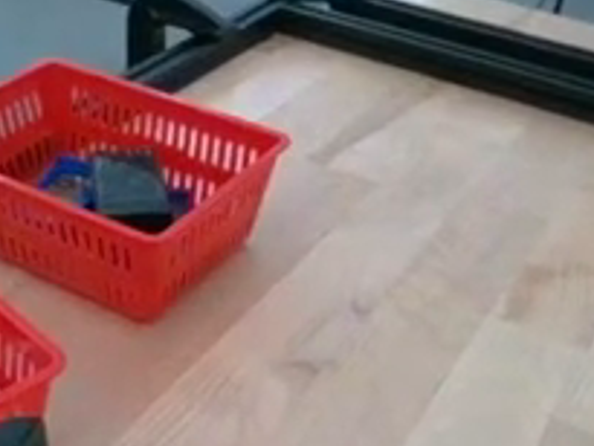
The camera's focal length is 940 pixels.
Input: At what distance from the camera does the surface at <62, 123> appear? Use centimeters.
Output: 51.4 cm
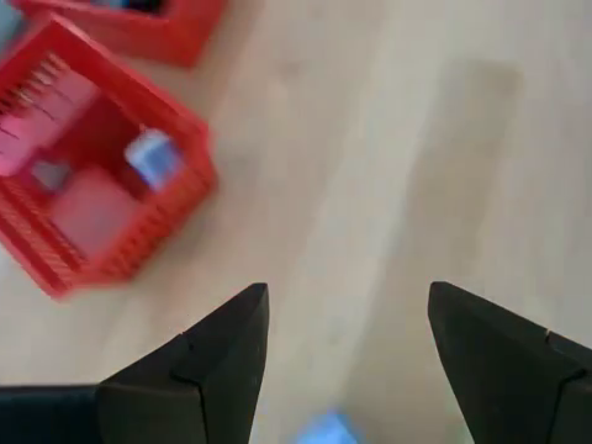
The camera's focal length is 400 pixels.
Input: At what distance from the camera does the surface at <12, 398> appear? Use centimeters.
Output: 3.7 cm
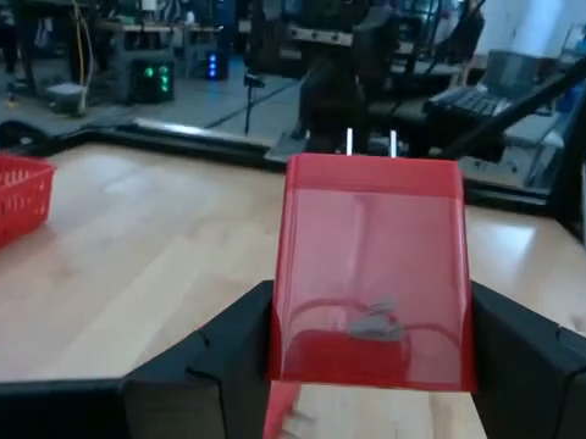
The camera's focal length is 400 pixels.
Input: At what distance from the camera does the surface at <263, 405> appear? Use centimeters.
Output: 8.7 cm
